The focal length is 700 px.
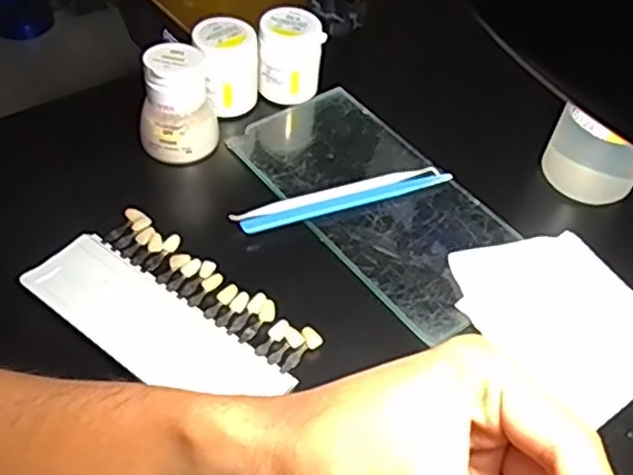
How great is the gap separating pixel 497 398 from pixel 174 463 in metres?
0.107

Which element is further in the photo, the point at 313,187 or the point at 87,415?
the point at 313,187

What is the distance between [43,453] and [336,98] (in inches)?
13.16

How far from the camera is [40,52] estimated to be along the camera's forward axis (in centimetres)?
88.3

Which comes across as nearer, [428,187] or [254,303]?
[254,303]

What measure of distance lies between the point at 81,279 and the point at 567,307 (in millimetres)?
268

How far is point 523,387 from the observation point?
0.225m

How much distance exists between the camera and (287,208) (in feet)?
1.388

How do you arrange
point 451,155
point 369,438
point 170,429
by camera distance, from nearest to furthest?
point 369,438 → point 170,429 → point 451,155

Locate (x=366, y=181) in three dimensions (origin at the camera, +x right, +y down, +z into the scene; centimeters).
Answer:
(3.1, -3.5, 44.0)

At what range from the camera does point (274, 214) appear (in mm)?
419

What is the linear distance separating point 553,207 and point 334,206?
162 mm

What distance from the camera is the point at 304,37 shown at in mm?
466

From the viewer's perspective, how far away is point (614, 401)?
362 mm

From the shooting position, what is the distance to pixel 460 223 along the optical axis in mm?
433

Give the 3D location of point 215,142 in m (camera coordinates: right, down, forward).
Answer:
(-0.066, -0.061, 0.454)

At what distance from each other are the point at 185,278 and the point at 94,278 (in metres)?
0.049

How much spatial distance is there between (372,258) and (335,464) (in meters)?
0.215

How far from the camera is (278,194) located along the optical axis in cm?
43.0

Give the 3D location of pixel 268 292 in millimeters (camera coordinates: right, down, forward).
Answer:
(-26, 30, 383)

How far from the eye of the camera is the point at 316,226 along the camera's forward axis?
423 millimetres

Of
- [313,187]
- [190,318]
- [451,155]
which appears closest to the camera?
[190,318]

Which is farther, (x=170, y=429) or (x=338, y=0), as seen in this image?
(x=338, y=0)
